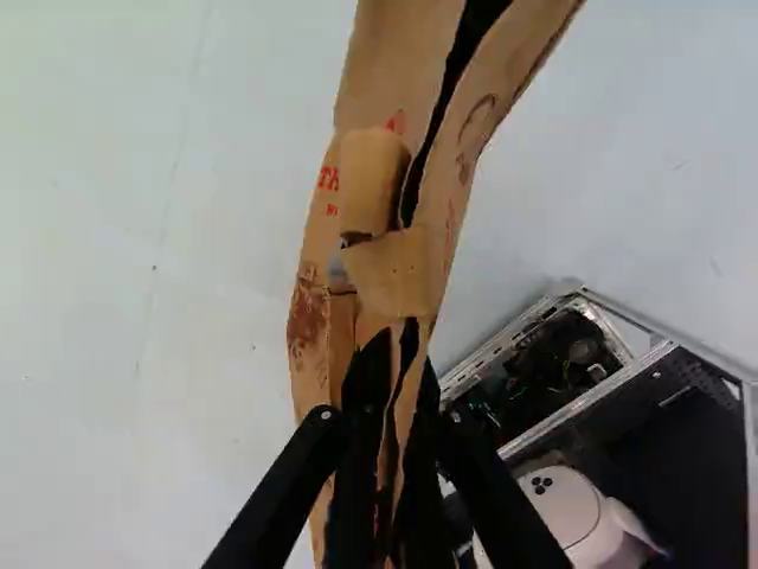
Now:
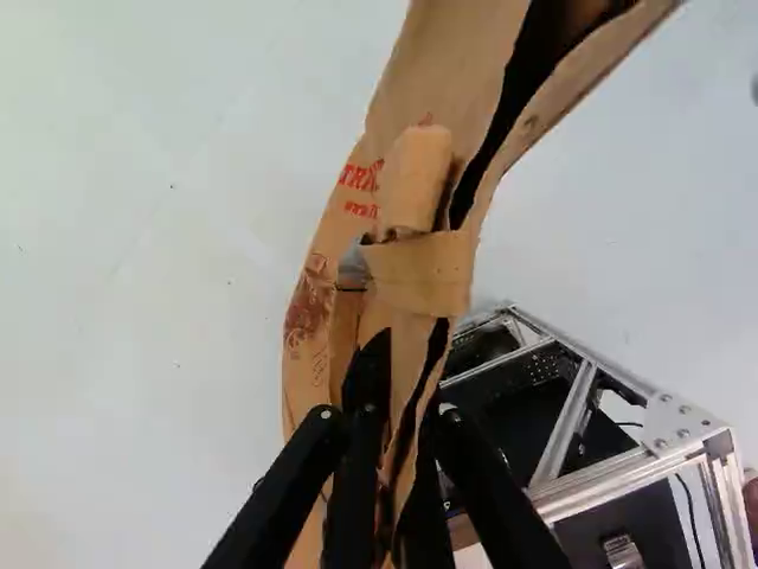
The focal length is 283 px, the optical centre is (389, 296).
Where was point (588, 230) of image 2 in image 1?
[650, 160]
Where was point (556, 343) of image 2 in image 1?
[681, 349]
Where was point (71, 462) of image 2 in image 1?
[172, 542]
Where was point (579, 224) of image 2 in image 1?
[638, 156]
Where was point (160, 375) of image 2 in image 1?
[221, 449]
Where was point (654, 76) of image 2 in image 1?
out of view
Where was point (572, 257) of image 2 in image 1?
[637, 200]
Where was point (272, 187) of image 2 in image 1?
[261, 230]
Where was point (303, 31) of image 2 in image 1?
[227, 26]
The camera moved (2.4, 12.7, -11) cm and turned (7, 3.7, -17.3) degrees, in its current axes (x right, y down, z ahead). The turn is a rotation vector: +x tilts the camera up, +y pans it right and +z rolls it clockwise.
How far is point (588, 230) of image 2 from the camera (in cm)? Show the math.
Match in image 1: (650, 160)
Lens distortion: small
With the camera's turn undone = (650, 160) rotated by (-7, -3.7, 17.3) degrees = (631, 278)
Disparity in y = 278 - 230 = 48 px
Pixels from centre = 278 - 296 = -18 px
Depth = (focal length * move down - pixels from centre * move ahead) / disparity = (283 * 12.7 - (-18) * (-11)) / 48 = (3594.1 - 198) / 48 = 3396.1 / 48 = 70.8 cm
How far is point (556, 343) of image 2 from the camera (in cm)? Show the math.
Match in image 1: (681, 349)
Lens distortion: too large to triangulate
Estimated depth ≈ 44.4 cm
